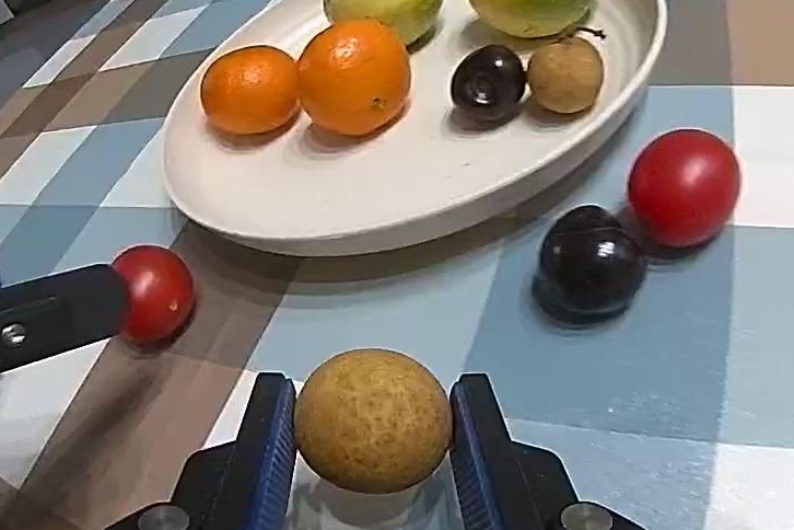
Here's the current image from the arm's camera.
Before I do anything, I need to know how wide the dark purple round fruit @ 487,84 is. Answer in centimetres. approx. 2.5 centimetres
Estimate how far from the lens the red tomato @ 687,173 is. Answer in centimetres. approx. 15.2 centimetres
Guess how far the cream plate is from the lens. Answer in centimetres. approx. 24.2 centimetres
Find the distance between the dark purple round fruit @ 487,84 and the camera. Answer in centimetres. approx. 21.2 centimetres
